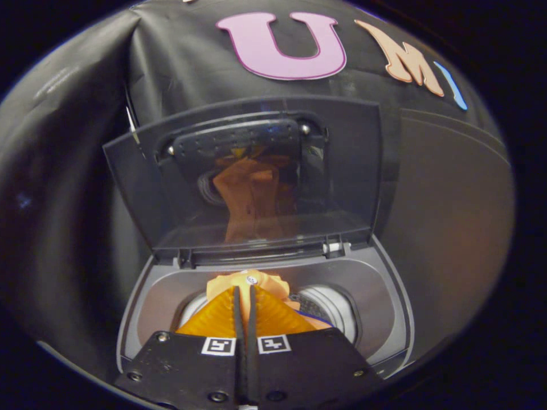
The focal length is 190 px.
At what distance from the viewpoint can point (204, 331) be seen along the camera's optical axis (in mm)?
69

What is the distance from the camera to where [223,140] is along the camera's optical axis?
16.6 centimetres

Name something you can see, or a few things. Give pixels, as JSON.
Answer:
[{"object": "washer", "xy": [394, 319]}]

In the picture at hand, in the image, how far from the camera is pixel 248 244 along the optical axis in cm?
24.8

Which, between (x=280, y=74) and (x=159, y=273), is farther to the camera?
(x=280, y=74)

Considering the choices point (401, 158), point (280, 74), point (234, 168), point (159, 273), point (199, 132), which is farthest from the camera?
point (401, 158)

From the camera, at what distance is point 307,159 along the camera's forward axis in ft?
0.62

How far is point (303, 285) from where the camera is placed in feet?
0.89

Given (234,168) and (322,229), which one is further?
(322,229)

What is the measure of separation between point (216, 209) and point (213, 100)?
31.3 centimetres

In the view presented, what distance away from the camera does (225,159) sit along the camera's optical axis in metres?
0.18

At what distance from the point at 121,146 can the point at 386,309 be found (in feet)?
1.29

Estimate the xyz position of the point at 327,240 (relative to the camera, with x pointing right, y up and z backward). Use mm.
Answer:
(76, -54, -248)

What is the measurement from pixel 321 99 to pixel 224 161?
126mm

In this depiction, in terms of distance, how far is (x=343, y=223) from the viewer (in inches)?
9.49

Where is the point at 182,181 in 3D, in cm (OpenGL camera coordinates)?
(-10.0, 3.1, -19.0)

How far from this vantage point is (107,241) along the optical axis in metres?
0.23

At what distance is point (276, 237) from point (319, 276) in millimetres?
100
